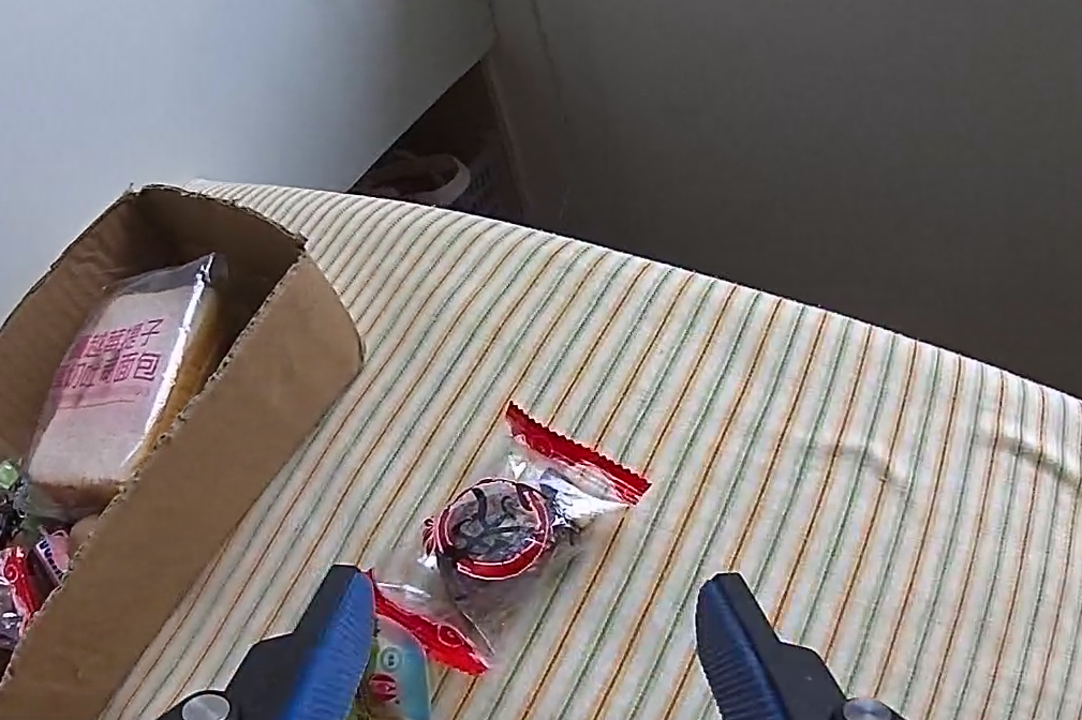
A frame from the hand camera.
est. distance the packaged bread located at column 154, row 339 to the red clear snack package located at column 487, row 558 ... 6 inches
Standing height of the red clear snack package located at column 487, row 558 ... 1 inch
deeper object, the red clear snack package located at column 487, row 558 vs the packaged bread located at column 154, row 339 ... The packaged bread
